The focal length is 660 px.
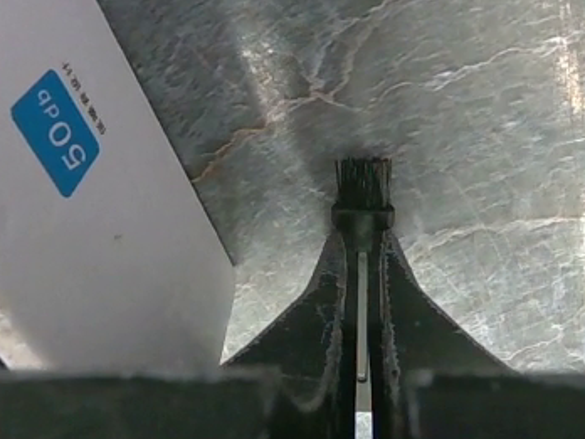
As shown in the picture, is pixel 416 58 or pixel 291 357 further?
pixel 416 58

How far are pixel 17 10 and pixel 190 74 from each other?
0.126 ft

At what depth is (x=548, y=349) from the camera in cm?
16.6

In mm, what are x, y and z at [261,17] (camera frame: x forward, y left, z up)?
(122, 6, 38)

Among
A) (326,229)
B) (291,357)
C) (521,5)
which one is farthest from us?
(326,229)

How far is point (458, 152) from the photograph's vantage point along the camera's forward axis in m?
0.134

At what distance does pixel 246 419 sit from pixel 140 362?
0.083 m

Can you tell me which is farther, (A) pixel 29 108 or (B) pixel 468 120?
(B) pixel 468 120

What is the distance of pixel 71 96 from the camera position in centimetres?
10.7

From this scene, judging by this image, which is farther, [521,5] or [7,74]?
[521,5]

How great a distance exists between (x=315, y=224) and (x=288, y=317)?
0.177ft

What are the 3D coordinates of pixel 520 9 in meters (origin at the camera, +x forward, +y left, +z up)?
(0.114, -0.042, 0.039)

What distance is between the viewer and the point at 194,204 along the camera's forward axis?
0.144 meters

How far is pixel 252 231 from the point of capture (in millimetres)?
153

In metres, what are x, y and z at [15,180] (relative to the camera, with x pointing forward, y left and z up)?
(0.091, 0.036, 0.005)

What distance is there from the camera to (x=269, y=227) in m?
0.152

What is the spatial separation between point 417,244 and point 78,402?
0.398 ft

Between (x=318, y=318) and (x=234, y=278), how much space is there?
0.206 ft

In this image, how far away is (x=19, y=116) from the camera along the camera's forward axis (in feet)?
0.309

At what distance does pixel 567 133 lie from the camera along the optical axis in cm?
12.8

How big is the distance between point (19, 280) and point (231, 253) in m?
0.072

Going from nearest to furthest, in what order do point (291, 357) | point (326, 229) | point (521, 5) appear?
1. point (291, 357)
2. point (521, 5)
3. point (326, 229)

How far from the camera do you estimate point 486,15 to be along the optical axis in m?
0.116
